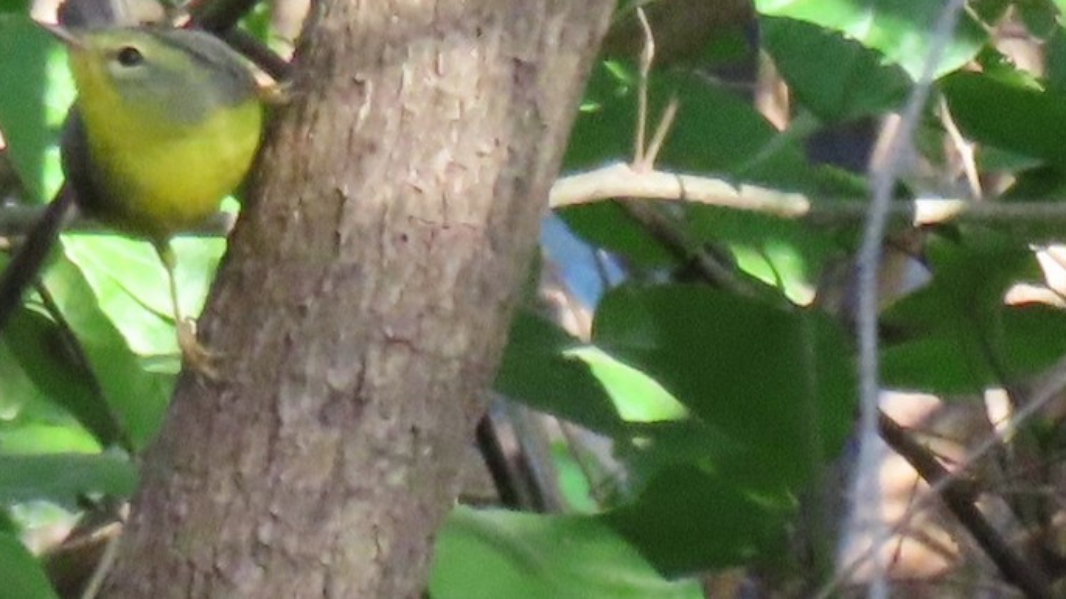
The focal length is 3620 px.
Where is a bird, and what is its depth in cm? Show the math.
Pixel: (159, 136)
Edges: (145, 28), (196, 371)
Size in pixels = √((196 - 145)² + (371 - 28)²) = 347 px
Real size ≈ 8.8 cm
Depth = focal length · real size / size in pixels = 3620 · 8.8 / 347 = 91.8 cm
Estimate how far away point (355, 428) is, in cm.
75.8
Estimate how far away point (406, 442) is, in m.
0.761
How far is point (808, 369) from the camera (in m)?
0.967
